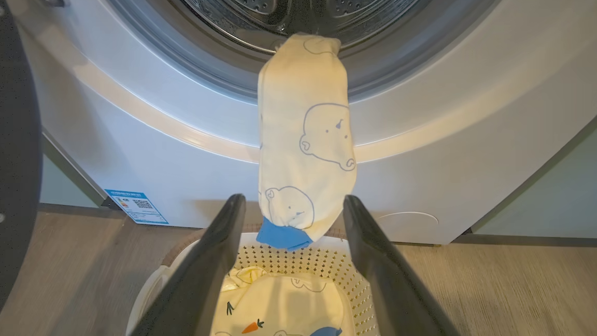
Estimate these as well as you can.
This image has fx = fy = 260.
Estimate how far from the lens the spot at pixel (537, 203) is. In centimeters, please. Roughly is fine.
around 34 cm
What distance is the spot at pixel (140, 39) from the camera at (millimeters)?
around 213 mm
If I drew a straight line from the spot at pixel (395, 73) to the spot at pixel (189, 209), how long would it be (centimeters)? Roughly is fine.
around 36 cm
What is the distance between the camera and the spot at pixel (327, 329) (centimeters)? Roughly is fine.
around 35 cm
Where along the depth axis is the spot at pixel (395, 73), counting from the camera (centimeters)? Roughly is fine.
around 23 cm
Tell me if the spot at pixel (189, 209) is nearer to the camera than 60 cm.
yes
